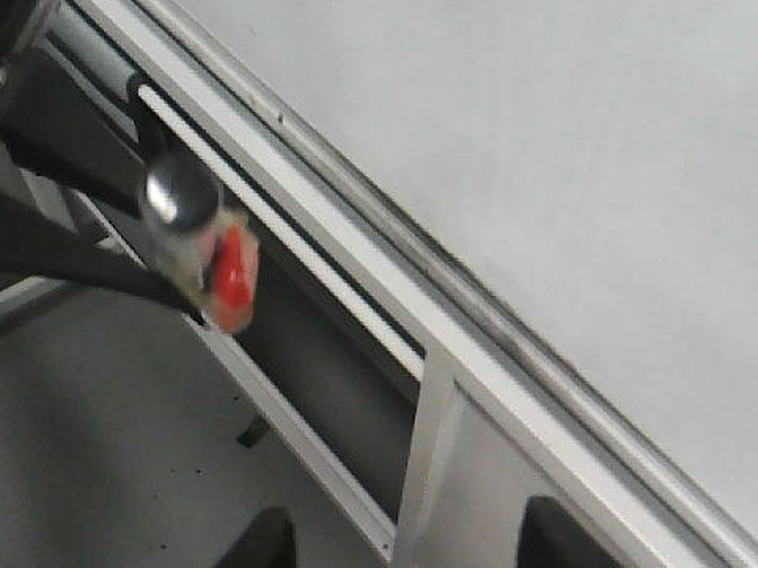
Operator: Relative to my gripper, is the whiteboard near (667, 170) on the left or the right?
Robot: Right
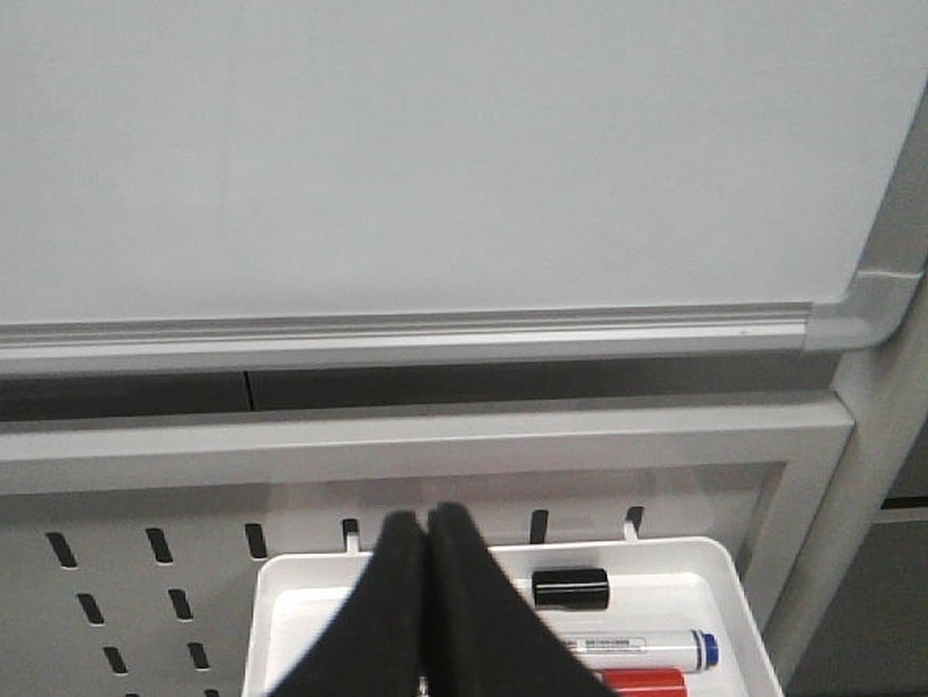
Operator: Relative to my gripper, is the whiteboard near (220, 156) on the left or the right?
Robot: Left
